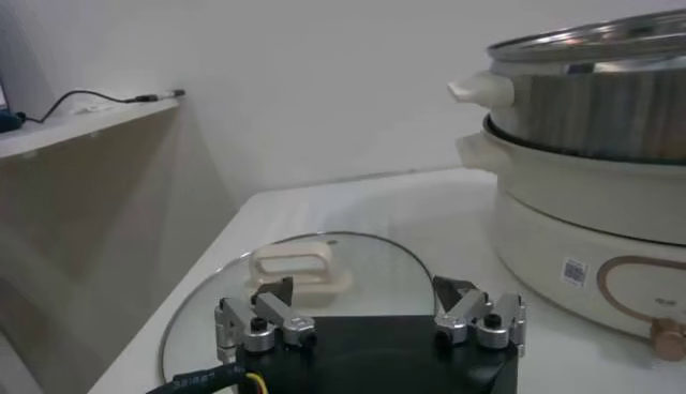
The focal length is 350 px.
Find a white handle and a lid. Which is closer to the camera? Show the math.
White handle: pixel (485, 156), depth ~ 31.8 cm
Lid: pixel (372, 271), depth ~ 40.4 cm
Depths: 31.8 < 40.4
Answer: white handle
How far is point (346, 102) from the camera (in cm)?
63.9
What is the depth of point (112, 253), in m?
0.796
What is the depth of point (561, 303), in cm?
29.7
